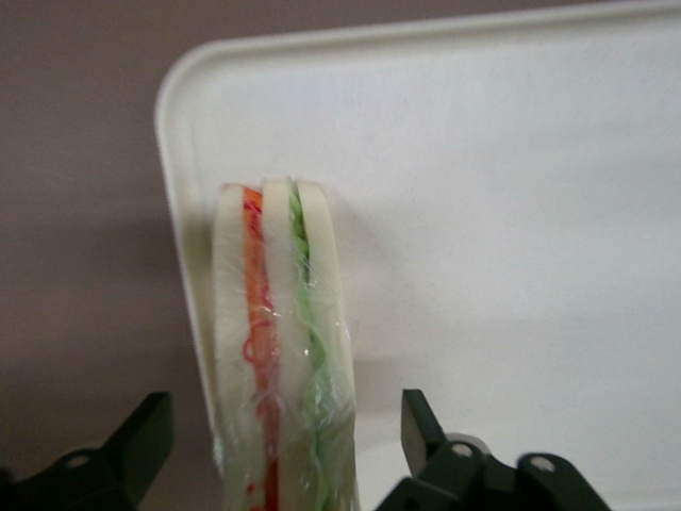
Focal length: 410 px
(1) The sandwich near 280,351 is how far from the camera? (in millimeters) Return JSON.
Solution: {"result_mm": 143}
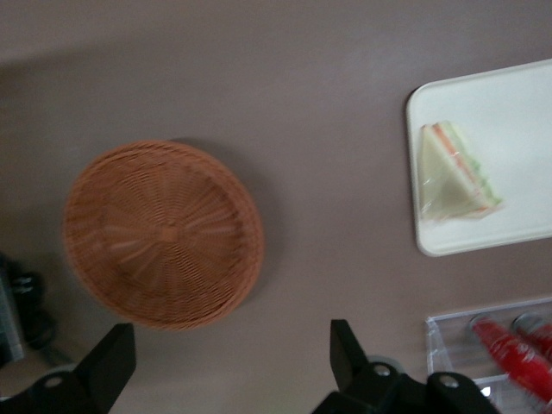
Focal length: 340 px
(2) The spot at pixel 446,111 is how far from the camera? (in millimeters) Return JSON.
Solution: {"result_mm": 482}
